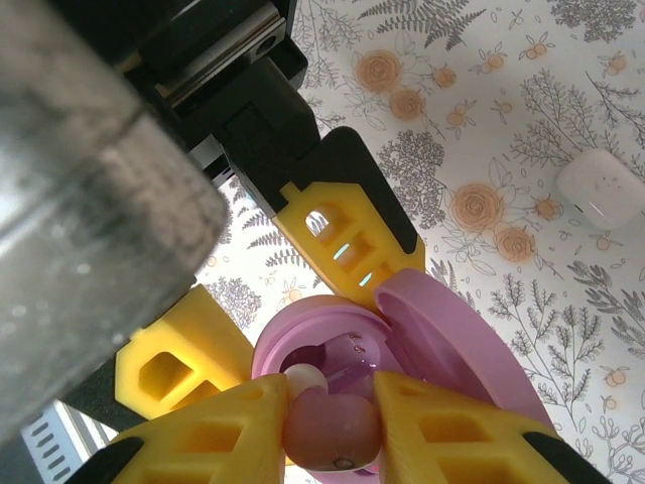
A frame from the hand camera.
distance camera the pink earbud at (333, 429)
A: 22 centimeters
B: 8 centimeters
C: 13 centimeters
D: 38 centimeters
B: 8 centimeters
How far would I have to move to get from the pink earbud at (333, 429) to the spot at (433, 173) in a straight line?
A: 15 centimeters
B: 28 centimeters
B: 28 centimeters
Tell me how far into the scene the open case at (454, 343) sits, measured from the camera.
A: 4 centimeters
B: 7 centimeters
B: 7 centimeters
